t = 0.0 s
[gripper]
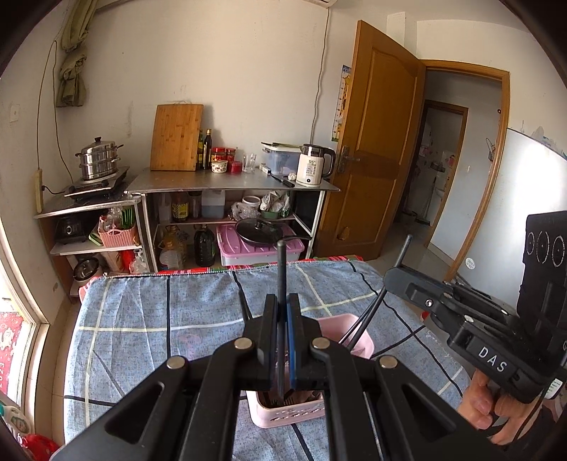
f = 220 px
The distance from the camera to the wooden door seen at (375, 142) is 1.31m.
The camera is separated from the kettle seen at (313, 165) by 1.15m.
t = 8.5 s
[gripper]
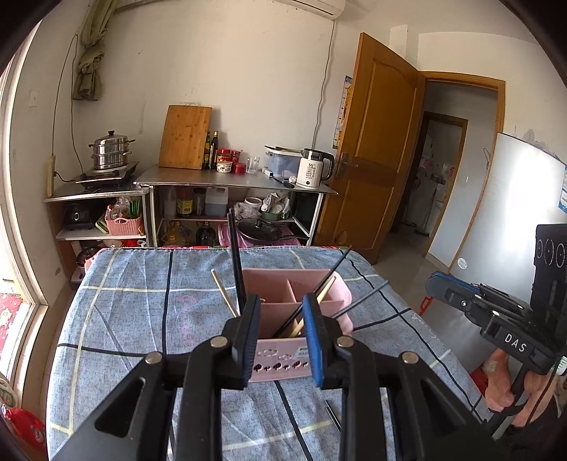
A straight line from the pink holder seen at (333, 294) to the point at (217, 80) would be 1.53m long.
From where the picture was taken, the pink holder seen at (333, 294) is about 0.31m away.
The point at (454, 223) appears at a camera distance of 2.10m.
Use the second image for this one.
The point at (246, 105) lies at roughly 1.29m from the camera.
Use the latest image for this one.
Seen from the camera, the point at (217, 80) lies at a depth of 1.13m.
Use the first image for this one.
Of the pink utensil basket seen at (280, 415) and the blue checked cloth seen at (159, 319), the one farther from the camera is the blue checked cloth.
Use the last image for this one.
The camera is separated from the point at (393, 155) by 1.48m.
